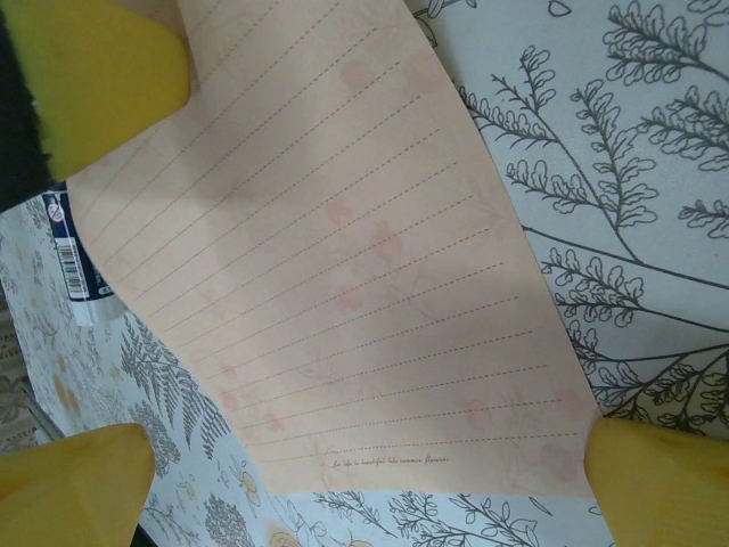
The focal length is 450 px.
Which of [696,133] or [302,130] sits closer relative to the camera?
[696,133]

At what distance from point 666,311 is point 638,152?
0.093ft

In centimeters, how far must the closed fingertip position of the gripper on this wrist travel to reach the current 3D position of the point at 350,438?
5.8

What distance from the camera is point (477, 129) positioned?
0.092m

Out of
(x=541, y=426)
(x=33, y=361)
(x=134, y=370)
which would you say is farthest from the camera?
(x=33, y=361)

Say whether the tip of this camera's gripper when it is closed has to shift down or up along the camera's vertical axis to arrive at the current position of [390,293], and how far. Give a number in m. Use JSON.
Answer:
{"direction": "up", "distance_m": 0.030}

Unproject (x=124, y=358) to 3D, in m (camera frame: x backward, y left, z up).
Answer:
(-0.280, 0.154, -0.054)

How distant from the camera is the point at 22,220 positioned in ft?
1.199

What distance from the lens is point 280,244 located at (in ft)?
0.464

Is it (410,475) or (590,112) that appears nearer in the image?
(590,112)

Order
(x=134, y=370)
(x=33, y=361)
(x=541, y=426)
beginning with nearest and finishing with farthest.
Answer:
(x=541, y=426), (x=134, y=370), (x=33, y=361)

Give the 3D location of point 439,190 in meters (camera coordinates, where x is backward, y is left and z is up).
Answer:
(-0.102, -0.016, 0.019)

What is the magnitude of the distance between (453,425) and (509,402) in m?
0.019

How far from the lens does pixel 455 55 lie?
92mm

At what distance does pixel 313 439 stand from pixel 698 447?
4.68 inches

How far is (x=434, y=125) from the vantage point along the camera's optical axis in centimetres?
9.9

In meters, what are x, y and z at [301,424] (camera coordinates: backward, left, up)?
(-0.165, 0.025, -0.056)

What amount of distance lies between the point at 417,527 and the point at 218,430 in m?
0.117

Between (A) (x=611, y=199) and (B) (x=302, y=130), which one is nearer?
(A) (x=611, y=199)

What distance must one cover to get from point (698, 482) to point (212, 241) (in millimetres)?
148

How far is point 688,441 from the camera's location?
0.253 feet

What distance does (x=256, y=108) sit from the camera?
12.6 centimetres

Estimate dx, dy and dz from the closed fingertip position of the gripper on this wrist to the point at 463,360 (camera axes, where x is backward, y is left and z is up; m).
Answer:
(-0.016, -0.022, 0.014)

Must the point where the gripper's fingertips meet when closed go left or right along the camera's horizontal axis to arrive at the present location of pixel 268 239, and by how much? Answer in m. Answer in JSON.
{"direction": "left", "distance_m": 0.033}

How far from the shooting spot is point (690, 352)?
77mm

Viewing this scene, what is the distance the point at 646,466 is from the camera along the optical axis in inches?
3.03

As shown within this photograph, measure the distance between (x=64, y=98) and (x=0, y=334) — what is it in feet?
2.146
